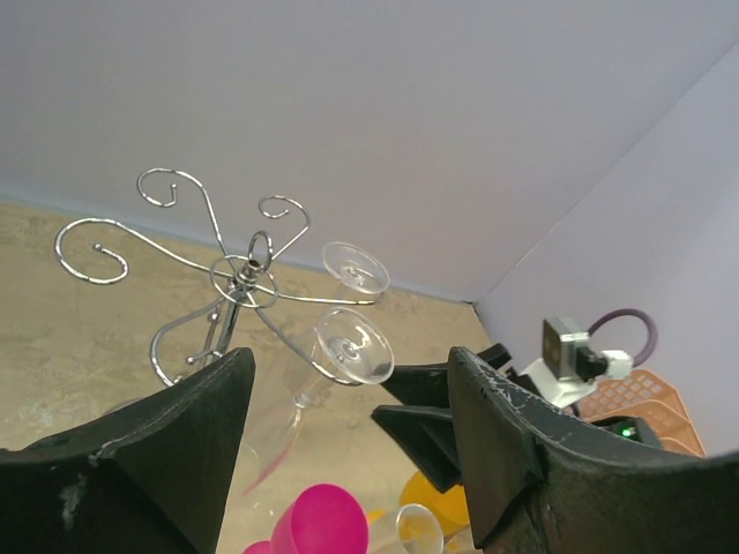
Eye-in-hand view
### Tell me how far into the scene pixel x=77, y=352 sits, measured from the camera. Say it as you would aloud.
Fifty-seven centimetres

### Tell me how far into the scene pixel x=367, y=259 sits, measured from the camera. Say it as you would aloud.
Forty-four centimetres

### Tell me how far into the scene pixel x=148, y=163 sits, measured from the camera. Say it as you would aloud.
Seventy-two centimetres

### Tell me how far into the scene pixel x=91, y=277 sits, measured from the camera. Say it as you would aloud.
Sixty-six centimetres

